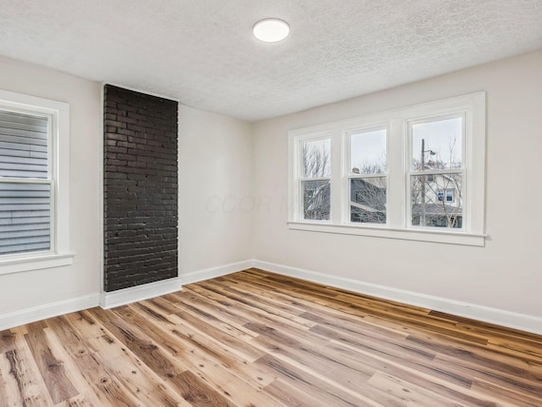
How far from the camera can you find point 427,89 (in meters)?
3.52

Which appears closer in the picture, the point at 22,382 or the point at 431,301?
the point at 22,382

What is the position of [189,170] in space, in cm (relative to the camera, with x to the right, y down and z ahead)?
(-126, -50, 456)

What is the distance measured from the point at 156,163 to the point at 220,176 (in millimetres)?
1232

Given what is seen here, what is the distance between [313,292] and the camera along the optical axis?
13.5 ft

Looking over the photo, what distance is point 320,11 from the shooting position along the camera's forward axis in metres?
2.23

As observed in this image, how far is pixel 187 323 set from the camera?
3.11 meters

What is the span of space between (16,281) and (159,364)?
6.26ft

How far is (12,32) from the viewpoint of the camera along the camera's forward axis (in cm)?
247

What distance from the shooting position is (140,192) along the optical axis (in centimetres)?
382

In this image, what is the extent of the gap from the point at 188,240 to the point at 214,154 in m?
1.46

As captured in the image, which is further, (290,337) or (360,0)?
(290,337)

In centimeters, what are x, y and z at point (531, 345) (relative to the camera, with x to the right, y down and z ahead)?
(226, 123, 265)

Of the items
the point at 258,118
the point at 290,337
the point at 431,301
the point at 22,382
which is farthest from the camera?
the point at 258,118

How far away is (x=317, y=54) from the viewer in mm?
2901

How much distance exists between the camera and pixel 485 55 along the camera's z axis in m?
2.94

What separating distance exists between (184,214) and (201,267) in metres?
0.91

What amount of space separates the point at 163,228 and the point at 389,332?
3.01 m

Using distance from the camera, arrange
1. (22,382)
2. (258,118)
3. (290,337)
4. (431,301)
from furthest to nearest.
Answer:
1. (258,118)
2. (431,301)
3. (290,337)
4. (22,382)

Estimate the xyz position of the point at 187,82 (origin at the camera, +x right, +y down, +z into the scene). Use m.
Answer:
(-1.01, -1.46, 3.58)

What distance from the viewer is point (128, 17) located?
227 cm

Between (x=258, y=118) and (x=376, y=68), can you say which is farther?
(x=258, y=118)

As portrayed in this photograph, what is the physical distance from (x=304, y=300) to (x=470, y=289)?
72.1 inches
